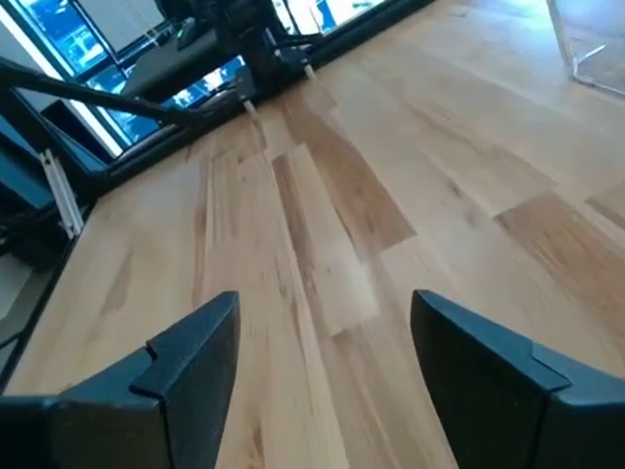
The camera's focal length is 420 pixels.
> Please identify which of pixel (556,368) and pixel (25,365) is nearest the camera. Tell me briefly.
Pixel (556,368), by the look of it.
> How far back from the lens is pixel (610,110)? Tell me briefly.
Somewhere near 302 mm.
> Tell me how far into the scene pixel (52,67) sits, measured from the camera. Tell me briefly.
Approximately 2854 mm.
> Between pixel (556,368) and pixel (103,408), what's the distance? Tell me briefly.
roughly 66 mm
> camera to pixel (103,408) distance pls
Tell me briefly.
Somewhere near 42 mm.
> If you measured from the camera, would pixel (253,366) or pixel (93,198) be closer? Answer in a sentence.
That would be pixel (253,366).
